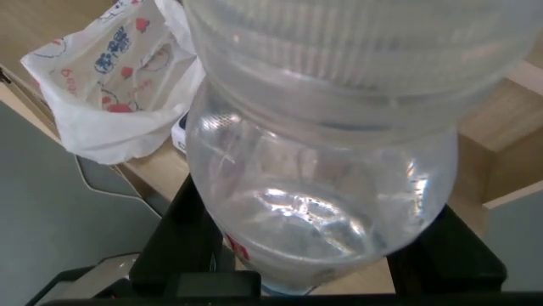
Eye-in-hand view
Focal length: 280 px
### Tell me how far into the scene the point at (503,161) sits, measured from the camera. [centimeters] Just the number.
51

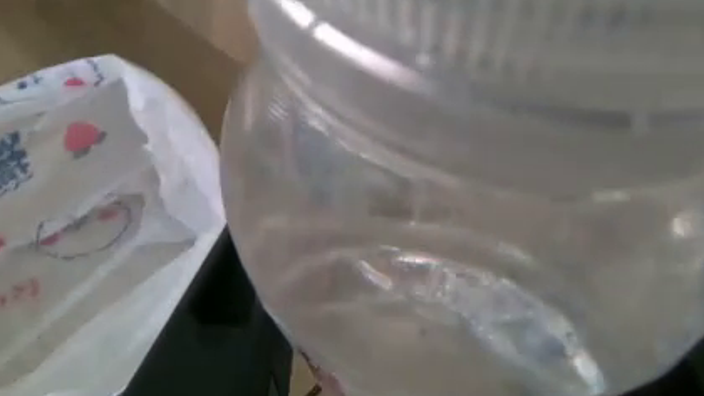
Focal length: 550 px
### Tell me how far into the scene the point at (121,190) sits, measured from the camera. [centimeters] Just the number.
46

